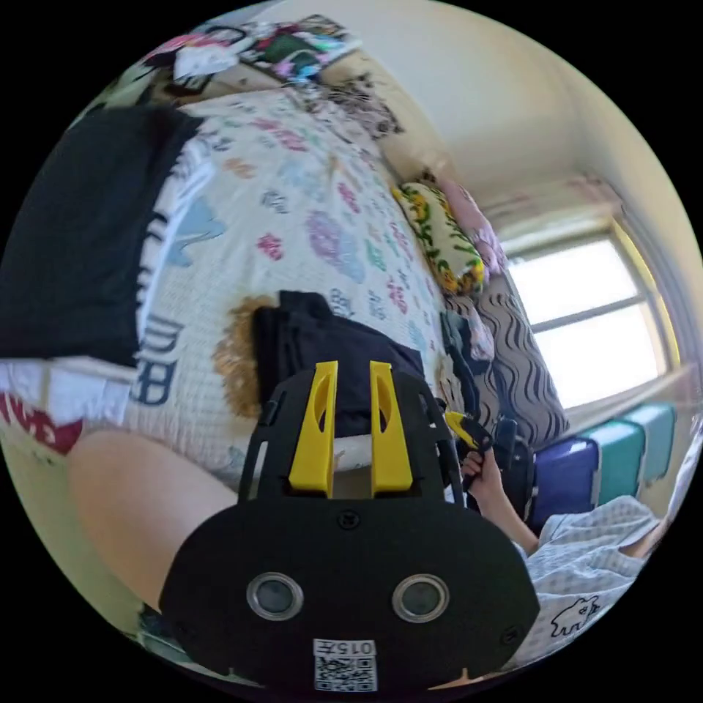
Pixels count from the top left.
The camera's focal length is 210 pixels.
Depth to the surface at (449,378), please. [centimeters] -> Approximately 68.8 cm.
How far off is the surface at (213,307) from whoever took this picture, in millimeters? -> Approximately 175 mm.
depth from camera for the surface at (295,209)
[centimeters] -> Approximately 30.3 cm.
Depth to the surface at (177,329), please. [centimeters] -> Approximately 14.2 cm.
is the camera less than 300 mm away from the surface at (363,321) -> No.
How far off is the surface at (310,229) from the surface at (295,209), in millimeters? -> Approximately 49 mm.
